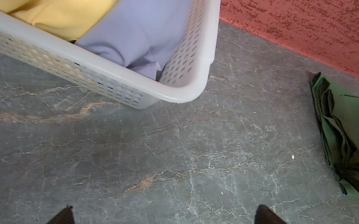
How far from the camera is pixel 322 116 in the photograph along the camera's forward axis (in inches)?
16.79

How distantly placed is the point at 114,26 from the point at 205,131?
191 millimetres

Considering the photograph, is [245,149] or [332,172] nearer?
[245,149]

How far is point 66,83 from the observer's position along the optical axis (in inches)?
8.88

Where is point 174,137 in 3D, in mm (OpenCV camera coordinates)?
(-7, 34, 260)

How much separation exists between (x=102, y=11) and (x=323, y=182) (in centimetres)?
42.9

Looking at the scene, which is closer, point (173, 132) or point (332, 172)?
point (173, 132)

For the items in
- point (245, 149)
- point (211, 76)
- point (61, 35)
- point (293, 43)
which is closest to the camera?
point (61, 35)

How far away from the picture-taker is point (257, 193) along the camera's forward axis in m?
0.280

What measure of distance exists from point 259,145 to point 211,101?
0.354ft

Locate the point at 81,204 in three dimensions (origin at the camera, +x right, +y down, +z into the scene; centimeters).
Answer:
(-10.2, 9.0, 18.2)

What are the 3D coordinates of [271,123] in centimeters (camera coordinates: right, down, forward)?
(17.2, 2.1, 35.9)

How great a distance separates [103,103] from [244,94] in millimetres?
258

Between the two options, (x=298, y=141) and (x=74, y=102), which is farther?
(x=298, y=141)

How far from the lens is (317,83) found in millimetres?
473

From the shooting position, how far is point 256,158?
0.308 meters

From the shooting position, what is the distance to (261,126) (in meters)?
0.344

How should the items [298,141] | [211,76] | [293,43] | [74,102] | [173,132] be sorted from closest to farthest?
1. [74,102]
2. [173,132]
3. [211,76]
4. [298,141]
5. [293,43]

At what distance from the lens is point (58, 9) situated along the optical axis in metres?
0.135

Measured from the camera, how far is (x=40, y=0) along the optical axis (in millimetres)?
140

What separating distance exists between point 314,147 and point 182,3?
0.363 meters

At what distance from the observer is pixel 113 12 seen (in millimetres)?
149

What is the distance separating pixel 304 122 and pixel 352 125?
0.111 m
